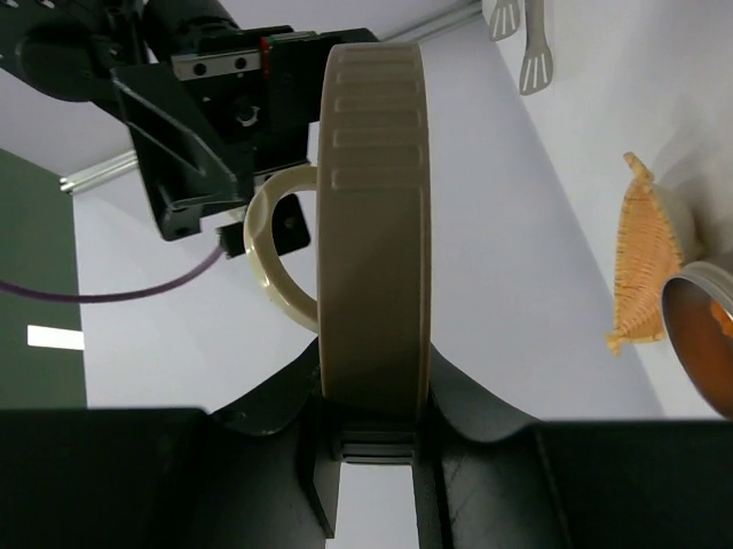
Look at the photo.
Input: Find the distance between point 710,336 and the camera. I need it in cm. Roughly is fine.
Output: 34 cm
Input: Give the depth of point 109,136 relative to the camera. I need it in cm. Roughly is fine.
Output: 86 cm
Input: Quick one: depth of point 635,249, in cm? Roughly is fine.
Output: 44 cm
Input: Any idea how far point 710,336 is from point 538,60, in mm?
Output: 386 mm
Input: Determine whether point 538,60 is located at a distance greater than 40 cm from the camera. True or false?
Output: true
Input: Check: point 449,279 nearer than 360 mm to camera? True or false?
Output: false
